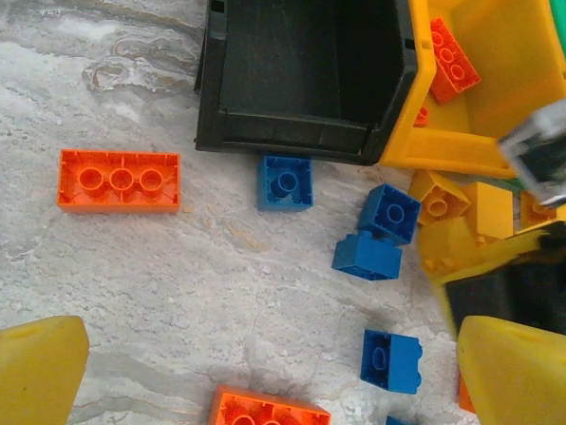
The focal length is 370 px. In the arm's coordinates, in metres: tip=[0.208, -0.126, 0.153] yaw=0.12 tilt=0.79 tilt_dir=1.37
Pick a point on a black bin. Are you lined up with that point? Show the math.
Black bin: at (307, 64)
Going straight down, the gripper lands at: (202, 321)
Gap right in the picture ≈ 0.070 m
Gap up in the picture ≈ 0.185 m
Picture right, in the arm's axes = (cos(yaw), sin(yaw)) = (cos(0.12), sin(0.12)) = (0.993, 0.120)
Picture up, in the arm's axes = (-sin(yaw), cos(yaw)) = (-0.120, 0.993)
Move = gap right × picture right + gap up × picture up = 0.070 × (0.993, 0.120) + 0.185 × (-0.120, 0.993) = (0.047, 0.192) m
Target = tip + move = (0.208, -0.126) + (0.047, 0.192) = (0.255, 0.066) m
Length of the move = √(0.047² + 0.192²) = 0.198 m
Lined up (within 0.02 m)? 0.198 ≥ 0.02, so no
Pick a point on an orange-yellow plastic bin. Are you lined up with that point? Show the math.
Orange-yellow plastic bin: at (495, 10)
Going straight down, the gripper lands at: (202, 321)
Gap right in the picture ≈ 0.216 m
Gap up in the picture ≈ 0.235 m
Picture right, in the arm's axes = (cos(yaw), sin(yaw)) = (cos(0.12), sin(0.12)) = (0.993, 0.120)
Picture up, in the arm's axes = (-sin(yaw), cos(yaw)) = (-0.120, 0.993)
Move = gap right × picture right + gap up × picture up = 0.216 × (0.993, 0.120) + 0.235 × (-0.120, 0.993) = (0.186, 0.259) m
Target = tip + move = (0.208, -0.126) + (0.186, 0.259) = (0.394, 0.133) m
Length of the move = √(0.186² + 0.259²) = 0.319 m
Lined up (within 0.02 m)? 0.319 ≥ 0.02, so no
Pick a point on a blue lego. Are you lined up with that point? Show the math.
Blue lego: at (389, 360)
Going straight down, the gripper lands at: (202, 321)
Gap right in the picture ≈ 0.105 m
Gap up in the picture ≈ -0.023 m
Picture right, in the arm's axes = (cos(yaw), sin(yaw)) = (cos(0.12), sin(0.12)) = (0.993, 0.120)
Picture up, in the arm's axes = (-sin(yaw), cos(yaw)) = (-0.120, 0.993)
Move = gap right × picture right + gap up × picture up = 0.105 × (0.993, 0.120) + (-0.023) × (-0.120, 0.993) = (0.107, -0.010) m
Target = tip + move = (0.208, -0.126) + (0.107, -0.010) = (0.315, -0.136) m
Length of the move = √(0.107² + (-0.010)²) = 0.107 m
Lined up (within 0.02 m)? 0.107 ≥ 0.02, so no
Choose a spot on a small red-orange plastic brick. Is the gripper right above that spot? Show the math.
Small red-orange plastic brick: at (101, 182)
Going straight down, the gripper lands at: (202, 321)
Gap right in the picture ≈ -0.062 m
Gap up in the picture ≈ 0.073 m
Picture right, in the arm's axes = (cos(yaw), sin(yaw)) = (cos(0.12), sin(0.12)) = (0.993, 0.120)
Picture up, in the arm's axes = (-sin(yaw), cos(yaw)) = (-0.120, 0.993)
Move = gap right × picture right + gap up × picture up = -0.062 × (0.993, 0.120) + 0.073 × (-0.120, 0.993) = (-0.070, 0.065) m
Target = tip + move = (0.208, -0.126) + (-0.070, 0.065) = (0.138, -0.061) m
Length of the move = √((-0.070)² + 0.065²) = 0.096 m
Lined up (within 0.02 m)? 0.096 ≥ 0.02, so no
